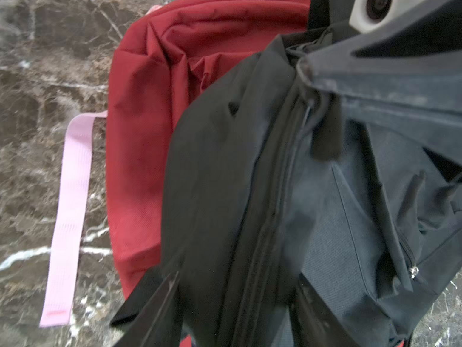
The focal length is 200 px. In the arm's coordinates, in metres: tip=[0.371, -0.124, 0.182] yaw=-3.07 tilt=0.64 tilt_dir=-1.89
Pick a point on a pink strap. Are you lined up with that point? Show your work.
Pink strap: at (68, 218)
Going straight down, the gripper lands at: (199, 224)
Error right in the image: about -0.145 m
Error up in the image: about 0.012 m
Image right, in the arm's axes = (cos(yaw), sin(yaw)) = (cos(-3.07), sin(-3.07)) = (-0.997, -0.072)
Image up, in the arm's axes = (-sin(yaw), cos(yaw)) = (0.072, -0.997)
Move = error right * image right + error up * image up = -0.145 * (-0.997, -0.072) + 0.012 * (0.072, -0.997) = (0.145, -0.002) m
Goal = tip + move = (0.371, -0.124) + (0.145, -0.002) = (0.516, -0.126) m
Distance to move = sqrt(0.145^2 + (-0.002)^2) = 0.145 m
Lined up (within 0.02 m)? 0.145 >= 0.02, so no
